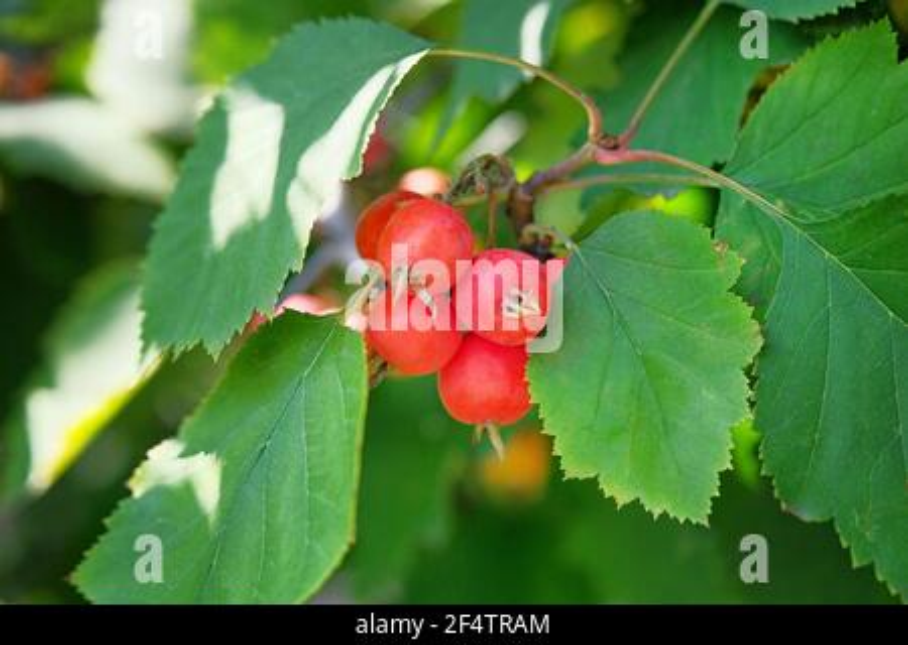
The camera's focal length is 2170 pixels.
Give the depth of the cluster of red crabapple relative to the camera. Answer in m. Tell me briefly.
Roughly 0.344 meters from the viewpoint.
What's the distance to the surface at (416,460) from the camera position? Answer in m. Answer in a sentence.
It's 0.492 meters away.
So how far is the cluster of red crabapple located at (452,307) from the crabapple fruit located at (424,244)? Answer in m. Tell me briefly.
About 0.012 meters apart.
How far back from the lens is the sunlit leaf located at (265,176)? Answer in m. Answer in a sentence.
The sunlit leaf located at (265,176) sits about 0.361 meters away.
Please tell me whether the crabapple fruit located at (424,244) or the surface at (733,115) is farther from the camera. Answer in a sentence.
The surface at (733,115) sits farther back.
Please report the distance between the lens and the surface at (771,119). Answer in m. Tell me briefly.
Roughly 0.362 meters.
